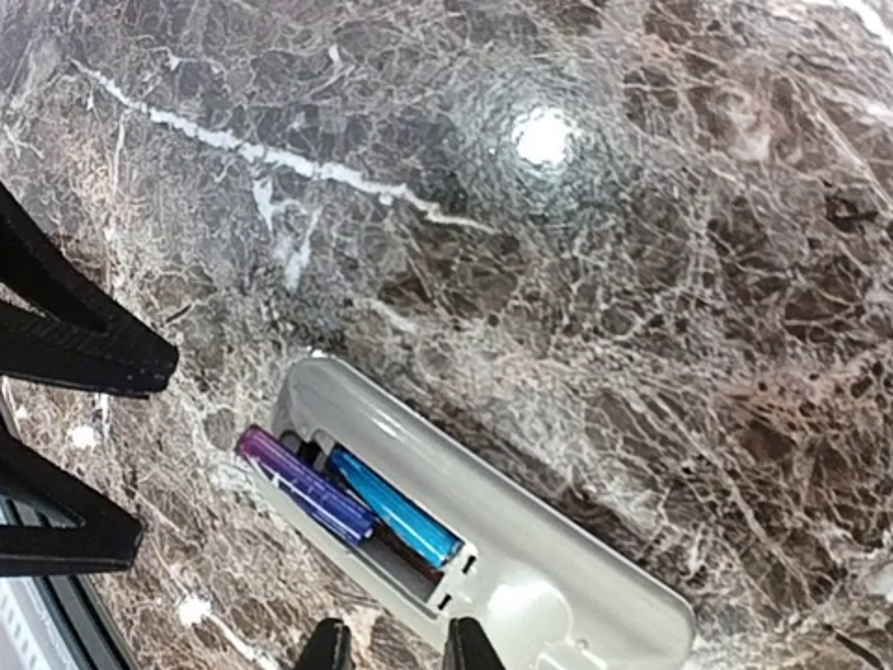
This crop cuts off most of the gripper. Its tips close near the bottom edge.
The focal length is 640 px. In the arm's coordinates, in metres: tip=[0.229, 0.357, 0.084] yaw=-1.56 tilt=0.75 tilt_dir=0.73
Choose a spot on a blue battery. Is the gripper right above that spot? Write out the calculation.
Blue battery: at (417, 529)
Spot straight below the gripper: (399, 645)
Error right in the picture ≈ -0.027 m (measured in the arm's xy plane; from this camera angle, the point appears right of the landing spot)
Error up in the picture ≈ 0.006 m
Picture right, in the arm's axes = (cos(yaw), sin(yaw)) = (cos(-1.56), sin(-1.56)) = (0.011, -1.000)
Picture up, in the arm's axes = (-sin(yaw), cos(yaw)) = (1.000, 0.011)
Move = error right × picture right + error up × picture up = -0.027 × (0.011, -1.000) + 0.006 × (1.000, 0.011) = (0.006, 0.027) m
Goal = tip + move = (0.229, 0.357) + (0.006, 0.027) = (0.235, 0.384) m
Distance to move = √(0.006² + 0.027²) = 0.028 m
Lined up (within 0.02 m)? 0.028 ≥ 0.02, so no
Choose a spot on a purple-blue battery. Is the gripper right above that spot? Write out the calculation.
Purple-blue battery: at (309, 488)
Spot straight below the gripper: (399, 645)
Error right in the picture ≈ -0.056 m
Error up in the picture ≈ 0.015 m
Picture right, in the arm's axes = (cos(yaw), sin(yaw)) = (cos(-1.56), sin(-1.56)) = (0.011, -1.000)
Picture up, in the arm's axes = (-sin(yaw), cos(yaw)) = (1.000, 0.011)
Move = error right × picture right + error up × picture up = -0.056 × (0.011, -1.000) + 0.015 × (1.000, 0.011) = (0.014, 0.056) m
Goal = tip + move = (0.229, 0.357) + (0.014, 0.056) = (0.243, 0.413) m
Distance to move = √(0.014² + 0.056²) = 0.058 m
Lined up (within 0.02 m)? 0.058 ≥ 0.02, so no
